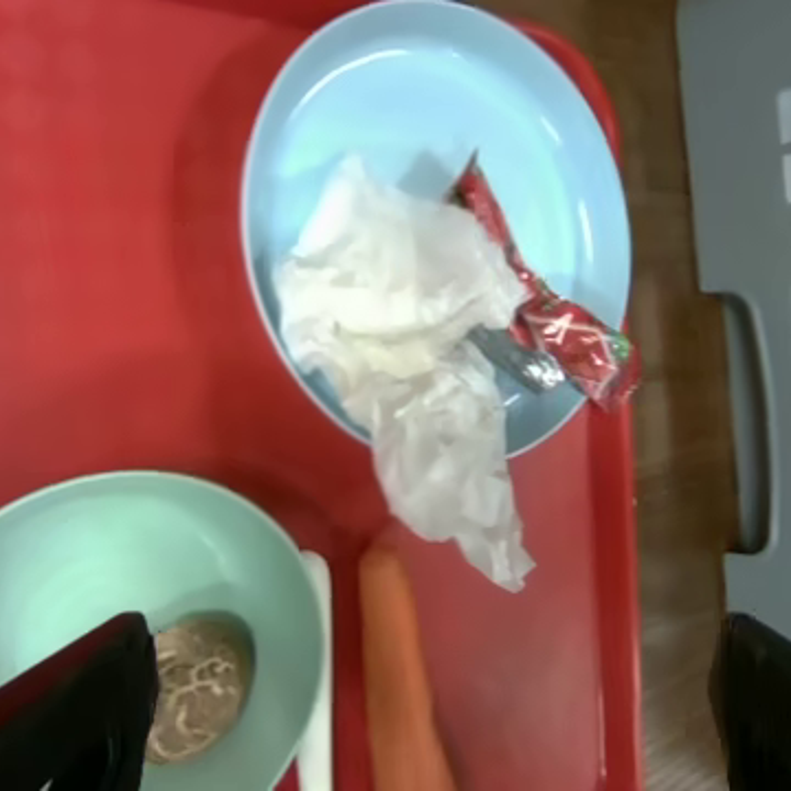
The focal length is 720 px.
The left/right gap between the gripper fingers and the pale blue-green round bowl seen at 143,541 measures 9.9 cm to the left.
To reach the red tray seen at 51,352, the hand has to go left.
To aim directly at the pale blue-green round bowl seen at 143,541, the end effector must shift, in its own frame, down.
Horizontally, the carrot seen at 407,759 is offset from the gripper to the left.
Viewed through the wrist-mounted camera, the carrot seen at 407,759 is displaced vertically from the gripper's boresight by 17.3 cm down.
